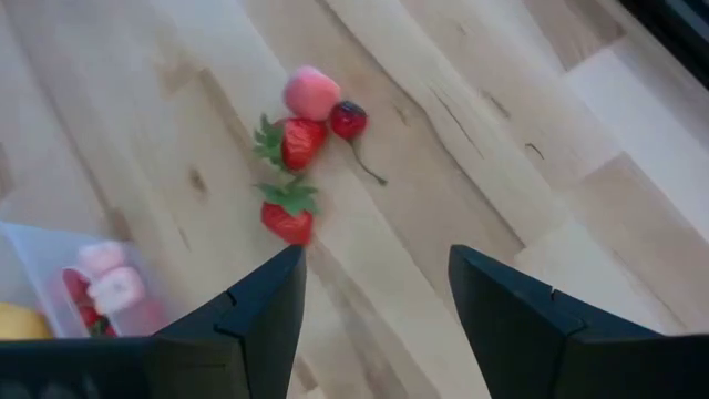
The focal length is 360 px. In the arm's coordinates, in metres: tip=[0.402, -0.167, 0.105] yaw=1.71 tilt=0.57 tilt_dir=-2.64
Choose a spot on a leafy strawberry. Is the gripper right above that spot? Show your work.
Leafy strawberry: at (291, 137)
Going straight down, the gripper lands at: (411, 259)
Offset right in the image ≈ -0.063 m
Offset up in the image ≈ 0.068 m
Image right, in the arm's axes = (cos(yaw), sin(yaw)) = (cos(1.71), sin(1.71)) = (-0.139, 0.990)
Image up, in the arm's axes = (-sin(yaw), cos(yaw)) = (-0.990, -0.139)
Move = offset right · image right + offset up · image up = -0.063 · (-0.139, 0.990) + 0.068 · (-0.990, -0.139) = (-0.059, -0.072) m
Goal = tip + move = (0.402, -0.167) + (-0.059, -0.072) = (0.343, -0.239) m
Length of the move = √((-0.059)² + (-0.072)²) = 0.093 m
Lined up (within 0.02 m)? 0.093 ≥ 0.02, so no
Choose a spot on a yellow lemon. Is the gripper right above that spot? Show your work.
Yellow lemon: at (23, 323)
Going straight down, the gripper lands at: (411, 259)
Offset right in the image ≈ -0.229 m
Offset up in the image ≈ -0.039 m
Image right, in the arm's axes = (cos(yaw), sin(yaw)) = (cos(1.71), sin(1.71)) = (-0.139, 0.990)
Image up, in the arm's axes = (-sin(yaw), cos(yaw)) = (-0.990, -0.139)
Move = offset right · image right + offset up · image up = -0.229 · (-0.139, 0.990) + (-0.039) · (-0.990, -0.139) = (0.070, -0.221) m
Goal = tip + move = (0.402, -0.167) + (0.070, -0.221) = (0.472, -0.388) m
Length of the move = √(0.070² + (-0.221)²) = 0.232 m
Lined up (within 0.02 m)? 0.232 ≥ 0.02, so no
